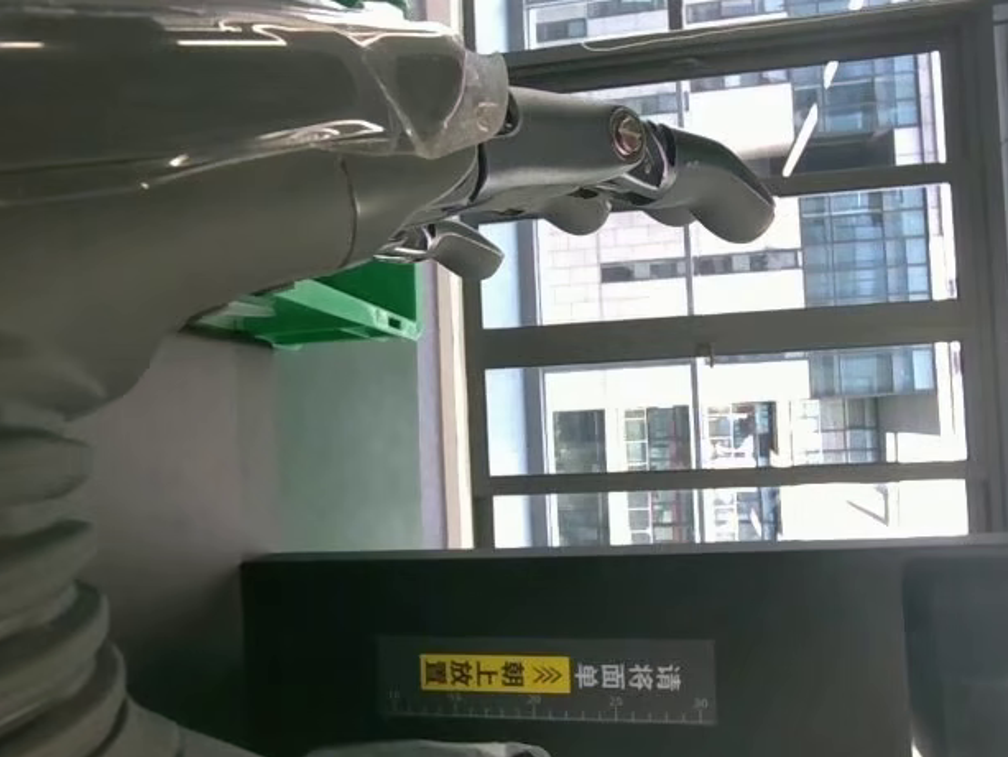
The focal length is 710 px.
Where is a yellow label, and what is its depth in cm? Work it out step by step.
Location: (561, 677)
Endpoints: (421, 671), (572, 675)
Span in pixels = √((572 − 421)² + (675 − 671)²) = 151 px
Actual span ≈ 8.5 cm
Depth = focal length × actual span / span in pixels = 710 × 8.5 / 151 = 40.0 cm
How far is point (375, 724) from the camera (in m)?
0.397
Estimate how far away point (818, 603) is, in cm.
34.8
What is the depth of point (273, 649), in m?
0.406
